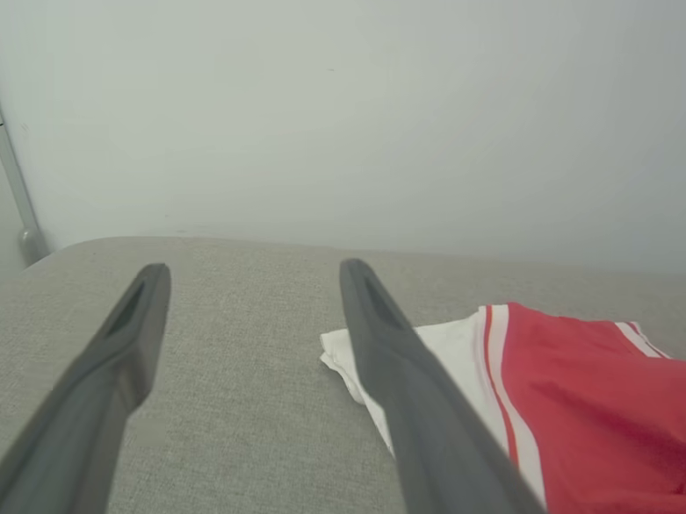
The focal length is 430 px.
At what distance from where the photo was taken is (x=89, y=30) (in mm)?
557

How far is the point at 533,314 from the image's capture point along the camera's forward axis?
0.317 meters

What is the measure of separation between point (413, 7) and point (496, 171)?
237 millimetres

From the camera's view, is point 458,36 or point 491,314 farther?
point 458,36

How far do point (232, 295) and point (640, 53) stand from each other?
53.9 centimetres

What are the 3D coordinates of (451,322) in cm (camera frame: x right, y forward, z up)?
(8.0, 33.9, -4.9)

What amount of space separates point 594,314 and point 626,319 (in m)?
0.023

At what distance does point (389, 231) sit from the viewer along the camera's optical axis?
66.4 cm

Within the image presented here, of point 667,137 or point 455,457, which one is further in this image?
point 667,137

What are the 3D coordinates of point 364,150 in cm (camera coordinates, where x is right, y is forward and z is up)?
(2.9, 61.0, 15.0)

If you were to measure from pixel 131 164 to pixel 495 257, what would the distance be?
582 mm

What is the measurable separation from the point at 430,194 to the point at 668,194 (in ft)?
0.967

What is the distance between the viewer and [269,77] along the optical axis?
573mm

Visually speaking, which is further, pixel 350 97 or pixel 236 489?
pixel 350 97

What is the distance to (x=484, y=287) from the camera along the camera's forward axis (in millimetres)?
396

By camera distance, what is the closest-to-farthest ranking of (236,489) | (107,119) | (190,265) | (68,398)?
(68,398) < (236,489) < (190,265) < (107,119)

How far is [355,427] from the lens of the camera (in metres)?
0.251

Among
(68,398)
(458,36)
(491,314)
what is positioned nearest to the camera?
(68,398)

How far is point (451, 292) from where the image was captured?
0.384 m

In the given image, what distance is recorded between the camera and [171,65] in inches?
22.61

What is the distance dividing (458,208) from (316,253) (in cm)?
27.0

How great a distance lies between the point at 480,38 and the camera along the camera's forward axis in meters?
0.533

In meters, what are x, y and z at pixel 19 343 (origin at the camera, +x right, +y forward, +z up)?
(-0.250, 0.298, -0.068)
